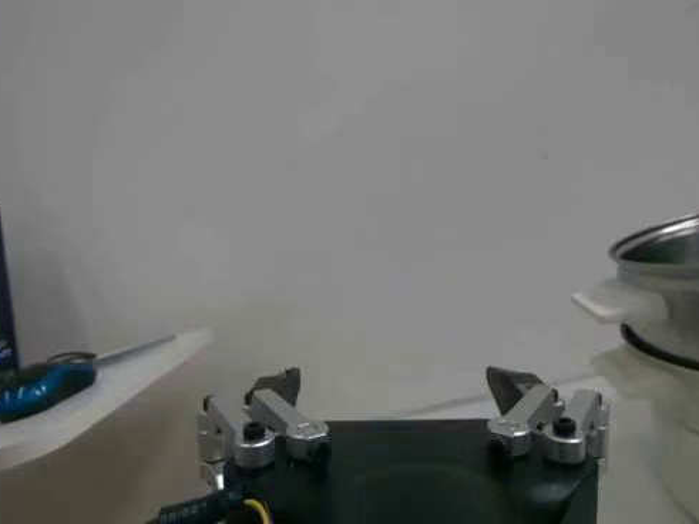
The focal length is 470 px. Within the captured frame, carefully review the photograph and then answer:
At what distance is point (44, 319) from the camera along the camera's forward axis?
2.532 ft

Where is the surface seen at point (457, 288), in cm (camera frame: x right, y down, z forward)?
(15.8, 3.8, 67.4)

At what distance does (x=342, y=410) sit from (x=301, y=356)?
0.346 ft

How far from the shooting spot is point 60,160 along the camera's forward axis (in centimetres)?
73.6

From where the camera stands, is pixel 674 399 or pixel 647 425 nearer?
pixel 674 399

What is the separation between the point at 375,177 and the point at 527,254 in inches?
9.58

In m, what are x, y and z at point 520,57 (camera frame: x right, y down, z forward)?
(0.233, -0.277, 0.625)

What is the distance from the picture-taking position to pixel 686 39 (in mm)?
593

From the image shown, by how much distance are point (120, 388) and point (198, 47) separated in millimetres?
494

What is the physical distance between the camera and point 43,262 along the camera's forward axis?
29.93 inches

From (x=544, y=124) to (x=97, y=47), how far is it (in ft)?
2.159

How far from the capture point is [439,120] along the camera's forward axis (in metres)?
0.650

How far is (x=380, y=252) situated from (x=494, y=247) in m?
0.163

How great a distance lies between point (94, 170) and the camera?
2.394 feet

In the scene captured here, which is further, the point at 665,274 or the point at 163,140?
the point at 163,140

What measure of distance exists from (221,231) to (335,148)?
211 millimetres

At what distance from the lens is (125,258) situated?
2.426 feet

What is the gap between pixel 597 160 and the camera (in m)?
0.628

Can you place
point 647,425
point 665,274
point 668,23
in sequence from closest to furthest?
point 665,274, point 647,425, point 668,23

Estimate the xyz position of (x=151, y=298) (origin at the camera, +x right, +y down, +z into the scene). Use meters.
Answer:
(-0.307, 0.057, 0.741)

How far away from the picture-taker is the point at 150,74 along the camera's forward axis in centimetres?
70.0

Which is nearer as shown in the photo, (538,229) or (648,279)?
(648,279)

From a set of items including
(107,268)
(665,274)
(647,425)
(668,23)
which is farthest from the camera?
(107,268)
